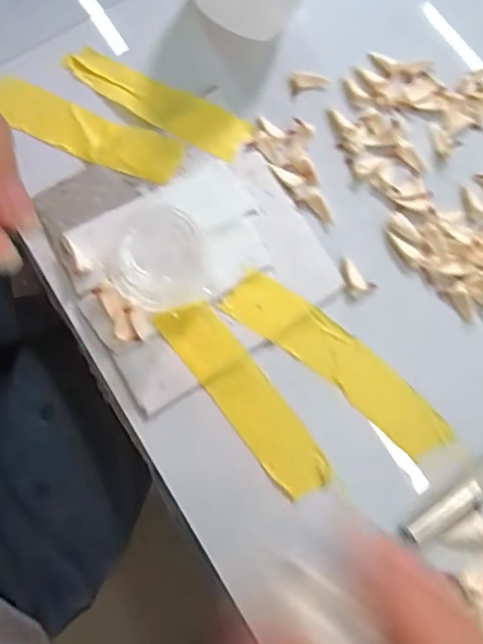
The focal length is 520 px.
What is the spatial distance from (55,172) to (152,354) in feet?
0.261

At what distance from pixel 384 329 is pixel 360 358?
1.5 centimetres

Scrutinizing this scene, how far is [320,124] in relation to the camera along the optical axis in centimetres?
21.1

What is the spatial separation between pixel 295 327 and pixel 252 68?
109mm

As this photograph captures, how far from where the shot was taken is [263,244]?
20.5 cm

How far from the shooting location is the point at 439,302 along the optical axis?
0.219m

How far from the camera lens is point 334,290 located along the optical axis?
0.695 feet

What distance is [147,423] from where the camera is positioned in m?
0.204

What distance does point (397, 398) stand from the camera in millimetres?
219

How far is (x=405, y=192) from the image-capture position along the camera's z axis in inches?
8.42

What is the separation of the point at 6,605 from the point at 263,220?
0.911ft

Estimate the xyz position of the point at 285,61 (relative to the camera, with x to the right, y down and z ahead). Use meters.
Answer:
(0.020, -0.115, 0.207)

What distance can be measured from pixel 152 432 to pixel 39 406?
172 mm

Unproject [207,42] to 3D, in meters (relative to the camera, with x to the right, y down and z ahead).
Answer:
(-0.015, -0.123, 0.202)

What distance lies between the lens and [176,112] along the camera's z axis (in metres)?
0.198

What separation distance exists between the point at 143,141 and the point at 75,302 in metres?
0.067

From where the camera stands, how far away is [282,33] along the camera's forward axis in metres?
0.203

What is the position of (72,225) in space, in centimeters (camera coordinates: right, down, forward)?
(-6.5, -3.9, 19.2)
